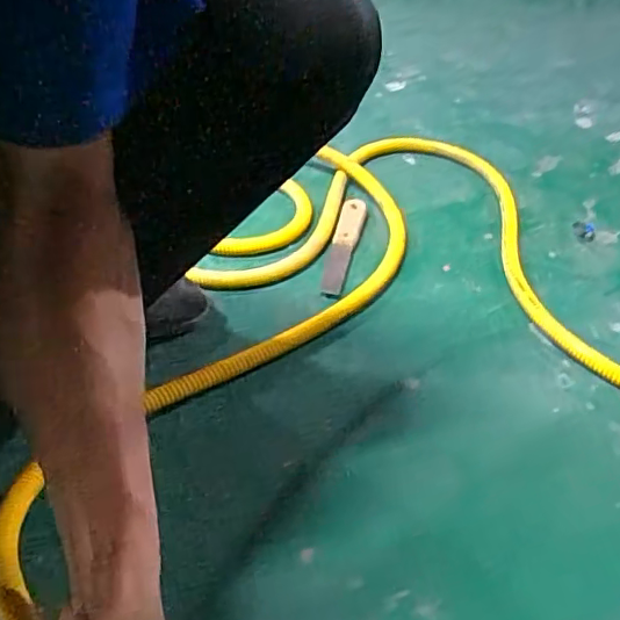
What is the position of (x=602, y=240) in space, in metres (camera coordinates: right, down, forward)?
(0.361, -0.086, 0.801)

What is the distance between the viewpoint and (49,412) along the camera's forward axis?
13.57 inches

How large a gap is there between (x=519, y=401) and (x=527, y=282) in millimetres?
154

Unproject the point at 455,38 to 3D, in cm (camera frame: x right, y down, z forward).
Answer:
(32.8, -61.1, 146.0)

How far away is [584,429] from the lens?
60.9cm

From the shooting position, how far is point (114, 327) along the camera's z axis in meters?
0.353

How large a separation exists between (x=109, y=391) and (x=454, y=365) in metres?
0.408

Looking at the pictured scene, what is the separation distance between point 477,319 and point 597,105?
608 mm

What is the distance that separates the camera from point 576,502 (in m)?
0.567

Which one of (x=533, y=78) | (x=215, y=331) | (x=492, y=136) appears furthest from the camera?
(x=533, y=78)

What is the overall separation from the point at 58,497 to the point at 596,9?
1.599 m

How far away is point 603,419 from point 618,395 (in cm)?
3.3

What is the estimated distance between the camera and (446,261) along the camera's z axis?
30.54 inches

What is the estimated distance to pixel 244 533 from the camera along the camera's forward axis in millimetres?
504

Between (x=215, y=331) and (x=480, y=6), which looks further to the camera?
(x=480, y=6)

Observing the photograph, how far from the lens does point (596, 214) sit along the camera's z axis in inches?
33.50

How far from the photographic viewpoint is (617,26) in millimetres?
1454

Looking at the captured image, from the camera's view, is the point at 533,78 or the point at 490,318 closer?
the point at 490,318

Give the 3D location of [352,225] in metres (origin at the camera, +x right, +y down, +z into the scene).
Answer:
(0.052, -0.103, 0.795)

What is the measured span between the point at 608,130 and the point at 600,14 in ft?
1.924

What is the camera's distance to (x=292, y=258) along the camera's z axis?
2.513 ft

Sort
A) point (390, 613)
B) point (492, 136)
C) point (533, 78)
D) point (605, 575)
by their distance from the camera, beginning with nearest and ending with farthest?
point (390, 613) → point (605, 575) → point (492, 136) → point (533, 78)
